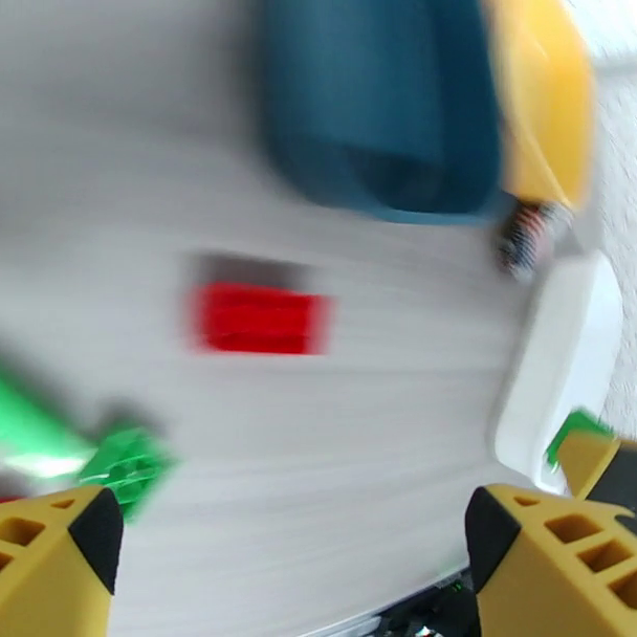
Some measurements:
Tell me which is closer to the gripper's fingertips, the teal tub @ (x=375, y=104) or the red brick @ (x=258, y=317).
=> red brick
Compared to the red brick @ (x=258, y=317), is the green bricks more to the left or to the right in this photo?
=> left
quick depth q: does the teal tub @ (x=375, y=104) need to go farther from the cam or closer to the cam to get to the green bricks?
=> closer
On screen, is the teal tub @ (x=375, y=104) positioned down or up compared with the green bricks?
=> up
